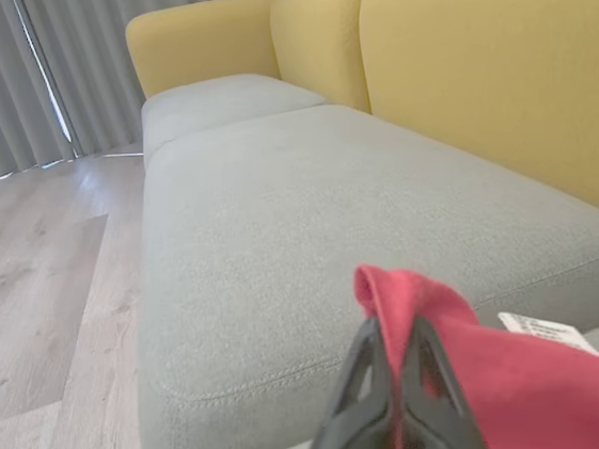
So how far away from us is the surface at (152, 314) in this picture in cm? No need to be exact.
59

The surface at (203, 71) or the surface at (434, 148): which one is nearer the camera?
surface at (434, 148)

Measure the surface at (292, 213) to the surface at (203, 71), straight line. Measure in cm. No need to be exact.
202

